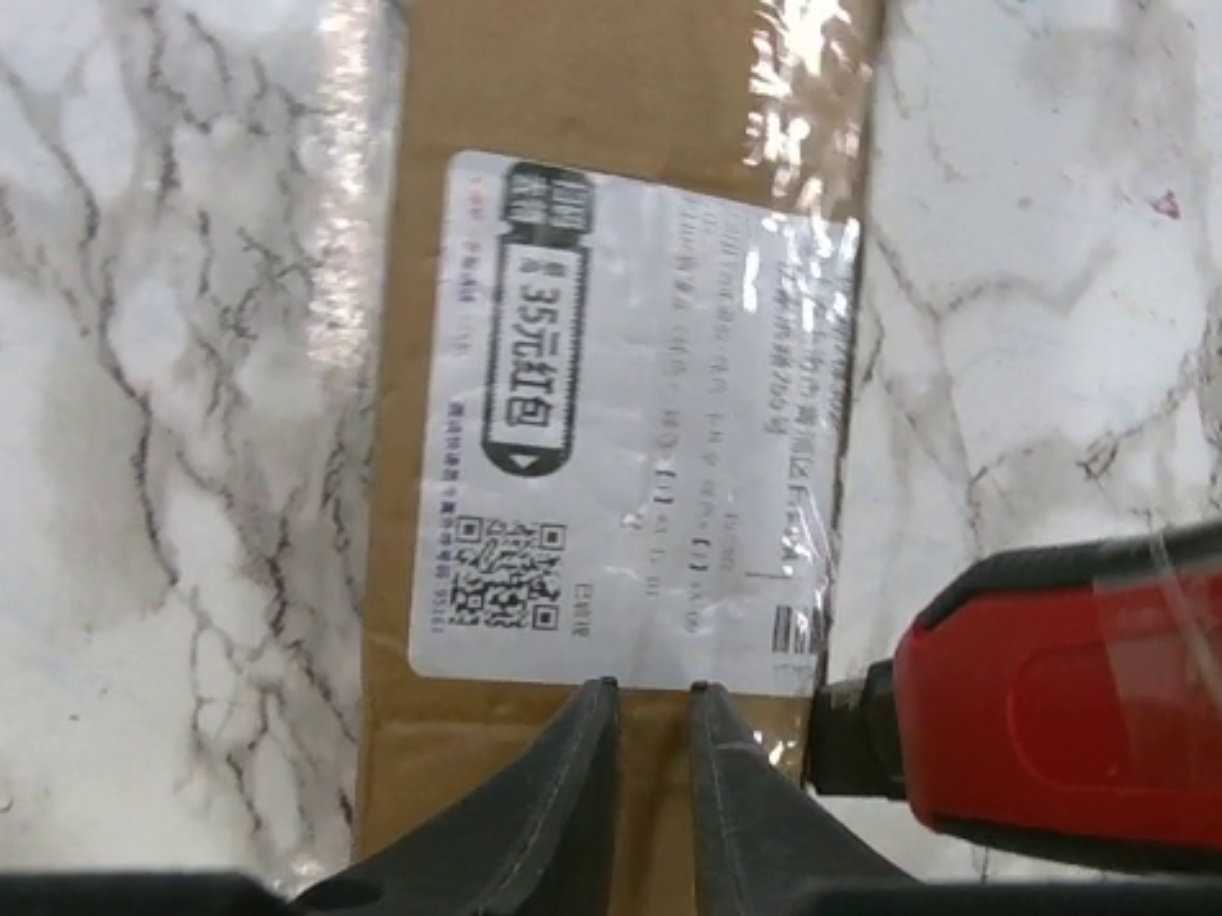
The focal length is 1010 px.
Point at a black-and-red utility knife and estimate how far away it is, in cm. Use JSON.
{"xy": [1079, 708], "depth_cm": 9.7}
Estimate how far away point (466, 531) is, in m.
0.14
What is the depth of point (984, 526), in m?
0.25
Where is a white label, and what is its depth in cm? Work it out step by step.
Position in the image: (639, 374)
Endpoints: (429, 412), (837, 445)
Apparent size = sqrt((837 - 429)^2 + (445 - 412)^2) = 409 px
Real size ≈ 6.2 cm
Depth = focal length * real size / apparent size = 1010 * 6.2 / 409 = 15.3 cm
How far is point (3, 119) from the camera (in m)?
0.19
